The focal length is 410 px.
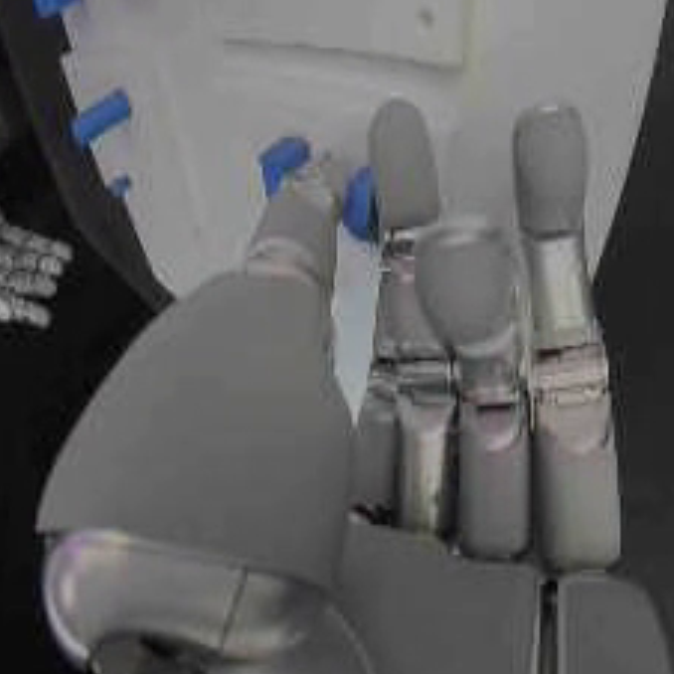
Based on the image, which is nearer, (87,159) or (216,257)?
(216,257)

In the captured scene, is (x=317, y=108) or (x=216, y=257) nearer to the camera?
(x=317, y=108)

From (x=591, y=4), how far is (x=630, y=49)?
0.013 m

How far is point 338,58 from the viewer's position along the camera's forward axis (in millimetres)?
131

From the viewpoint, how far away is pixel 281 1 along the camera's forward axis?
0.122 metres

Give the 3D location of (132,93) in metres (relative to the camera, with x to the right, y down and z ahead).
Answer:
(-0.128, -0.120, 0.218)

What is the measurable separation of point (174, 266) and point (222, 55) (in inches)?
9.24

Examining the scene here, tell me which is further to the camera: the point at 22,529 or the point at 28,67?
the point at 22,529

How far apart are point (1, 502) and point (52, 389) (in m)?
0.273

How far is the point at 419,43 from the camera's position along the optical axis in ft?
0.337

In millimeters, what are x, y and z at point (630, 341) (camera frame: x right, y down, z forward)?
(104, 3, 125)

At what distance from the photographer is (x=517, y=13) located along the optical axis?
0.088 meters

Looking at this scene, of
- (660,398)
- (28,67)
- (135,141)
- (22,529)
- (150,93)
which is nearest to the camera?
(660,398)

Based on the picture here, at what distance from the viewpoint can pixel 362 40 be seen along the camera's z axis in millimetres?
113

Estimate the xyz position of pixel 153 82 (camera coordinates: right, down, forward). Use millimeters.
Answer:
(-107, -118, 206)

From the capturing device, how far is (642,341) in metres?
0.121

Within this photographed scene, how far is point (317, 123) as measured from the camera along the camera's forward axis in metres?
0.144

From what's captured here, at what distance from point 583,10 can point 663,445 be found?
5.36 inches

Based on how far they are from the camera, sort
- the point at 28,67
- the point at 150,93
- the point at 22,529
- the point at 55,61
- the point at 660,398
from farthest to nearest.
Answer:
the point at 22,529 → the point at 28,67 → the point at 55,61 → the point at 150,93 → the point at 660,398

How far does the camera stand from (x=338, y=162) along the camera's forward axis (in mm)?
147

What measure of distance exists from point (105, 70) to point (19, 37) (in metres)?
0.378

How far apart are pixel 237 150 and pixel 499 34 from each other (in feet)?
0.466

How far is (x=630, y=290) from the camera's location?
115 mm
